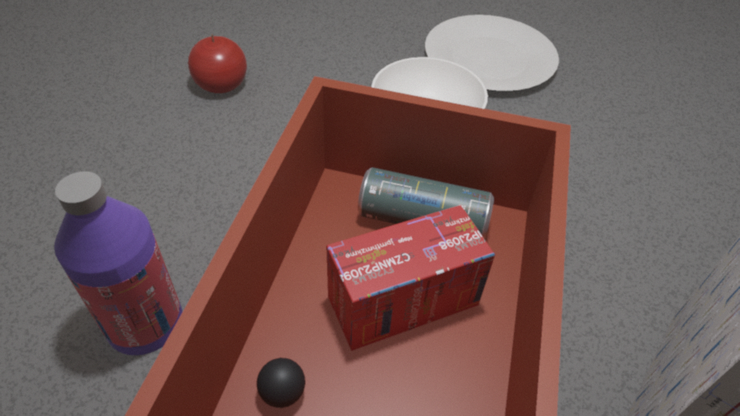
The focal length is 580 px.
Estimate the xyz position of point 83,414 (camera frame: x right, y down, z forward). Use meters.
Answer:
(-0.236, 0.170, 0.476)

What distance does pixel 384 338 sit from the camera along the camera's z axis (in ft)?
1.726

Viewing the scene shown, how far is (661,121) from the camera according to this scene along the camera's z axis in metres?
0.758

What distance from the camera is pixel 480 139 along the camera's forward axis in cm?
58.3

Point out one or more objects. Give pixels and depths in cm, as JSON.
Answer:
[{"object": "bottle", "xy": [115, 266], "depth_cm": 42.2}, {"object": "ball", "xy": [281, 382], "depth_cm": 45.8}, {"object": "box", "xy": [406, 275], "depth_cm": 47.7}, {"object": "can", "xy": [419, 199], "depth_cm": 58.0}]

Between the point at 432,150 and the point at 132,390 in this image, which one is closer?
the point at 132,390

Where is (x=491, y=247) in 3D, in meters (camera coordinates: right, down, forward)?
(0.127, 0.041, 0.604)

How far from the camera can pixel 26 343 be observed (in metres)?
0.516

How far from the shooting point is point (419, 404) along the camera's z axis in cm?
48.9

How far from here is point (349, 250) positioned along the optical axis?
19.37 inches

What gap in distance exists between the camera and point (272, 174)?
499 mm

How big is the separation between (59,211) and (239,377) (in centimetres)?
28.8

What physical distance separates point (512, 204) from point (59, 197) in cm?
44.2

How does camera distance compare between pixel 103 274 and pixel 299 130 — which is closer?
pixel 103 274

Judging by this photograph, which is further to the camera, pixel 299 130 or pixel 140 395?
pixel 299 130

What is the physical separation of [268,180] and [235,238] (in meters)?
0.067

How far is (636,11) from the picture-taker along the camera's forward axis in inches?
37.20

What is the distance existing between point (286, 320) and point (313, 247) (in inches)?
3.49
